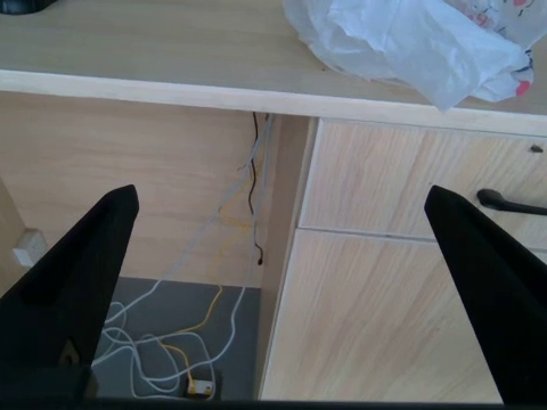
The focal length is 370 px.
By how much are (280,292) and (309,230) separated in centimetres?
12.4

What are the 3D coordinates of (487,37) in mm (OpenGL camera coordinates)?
(128, 101, -230)

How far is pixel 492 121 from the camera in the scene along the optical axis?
0.31 meters

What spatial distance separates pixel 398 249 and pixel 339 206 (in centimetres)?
9.6

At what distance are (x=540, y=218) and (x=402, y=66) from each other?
24.3 cm

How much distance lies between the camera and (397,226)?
398 mm

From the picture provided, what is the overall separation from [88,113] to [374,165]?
742 mm

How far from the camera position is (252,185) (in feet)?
3.14

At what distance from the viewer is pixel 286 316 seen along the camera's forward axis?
1.711 ft

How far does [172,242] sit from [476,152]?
3.102 feet

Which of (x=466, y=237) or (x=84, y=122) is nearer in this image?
(x=466, y=237)

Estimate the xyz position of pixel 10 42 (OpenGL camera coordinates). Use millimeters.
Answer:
(-246, 153, -342)

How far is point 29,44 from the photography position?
341mm

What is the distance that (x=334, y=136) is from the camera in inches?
12.94

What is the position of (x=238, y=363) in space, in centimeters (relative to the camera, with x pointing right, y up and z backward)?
(-10.1, -47.0, -109.1)

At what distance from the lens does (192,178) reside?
963mm

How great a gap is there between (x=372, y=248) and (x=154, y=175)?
694 millimetres

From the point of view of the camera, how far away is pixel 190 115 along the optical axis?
2.789 ft

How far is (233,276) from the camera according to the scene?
48.48 inches

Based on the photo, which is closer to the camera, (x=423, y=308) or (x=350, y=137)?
(x=350, y=137)

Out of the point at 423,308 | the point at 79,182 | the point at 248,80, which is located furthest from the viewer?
the point at 79,182

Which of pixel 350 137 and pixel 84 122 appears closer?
pixel 350 137

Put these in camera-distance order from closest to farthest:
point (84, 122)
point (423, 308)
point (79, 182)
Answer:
point (423, 308)
point (84, 122)
point (79, 182)
